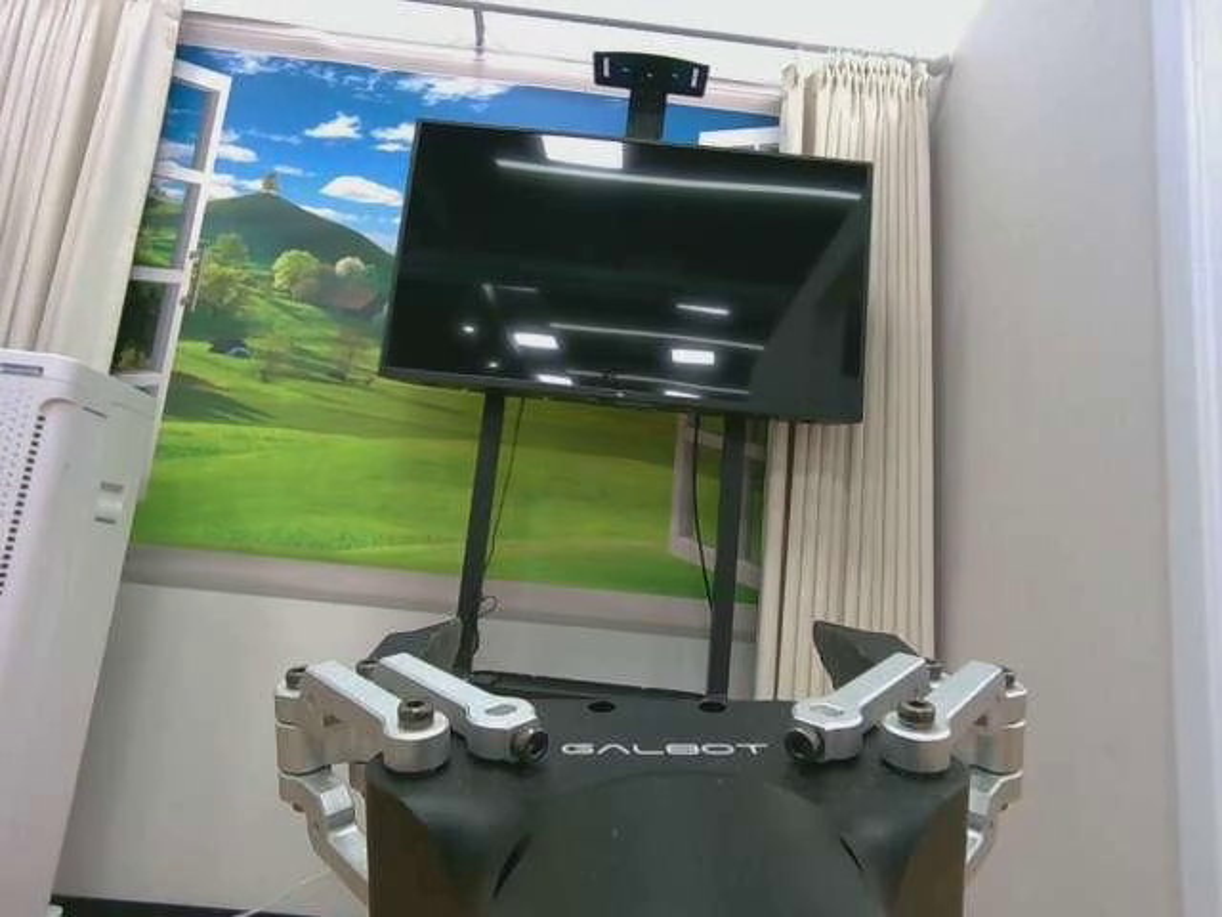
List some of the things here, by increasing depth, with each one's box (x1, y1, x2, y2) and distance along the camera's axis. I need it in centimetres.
- white air purifier: [0, 350, 157, 917]; 123.8 cm
- black flat-screen television: [380, 122, 871, 422]; 150.9 cm
- beige curtain: [756, 57, 934, 697]; 157.9 cm
- beige curtain: [0, 0, 181, 371]; 165.5 cm
- black metal TV stand: [454, 52, 747, 697]; 166.3 cm
- landscape wall mural: [134, 48, 703, 598]; 167.8 cm

